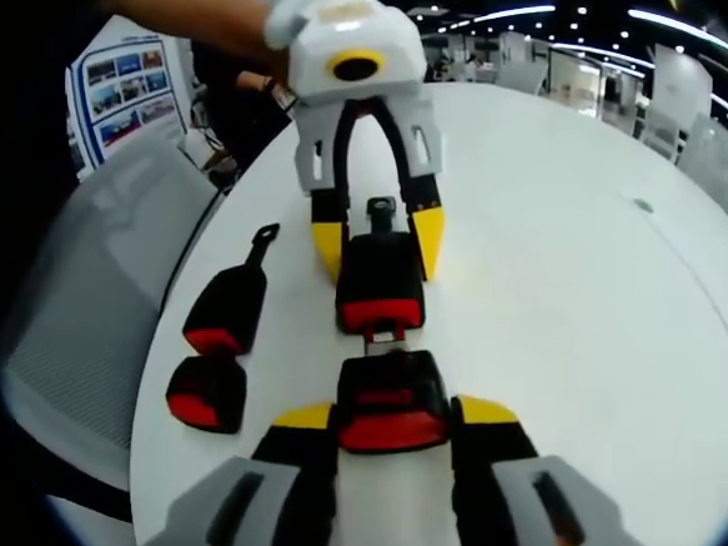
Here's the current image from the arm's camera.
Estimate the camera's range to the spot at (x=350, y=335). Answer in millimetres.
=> 161 millimeters.
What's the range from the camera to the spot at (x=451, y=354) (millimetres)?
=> 138 millimeters.
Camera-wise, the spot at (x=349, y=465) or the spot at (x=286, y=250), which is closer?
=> The spot at (x=349, y=465).
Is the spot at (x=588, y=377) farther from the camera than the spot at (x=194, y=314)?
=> No.
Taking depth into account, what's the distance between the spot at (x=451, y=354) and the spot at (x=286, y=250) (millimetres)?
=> 171 millimeters.
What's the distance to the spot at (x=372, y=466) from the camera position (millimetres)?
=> 103 millimeters.
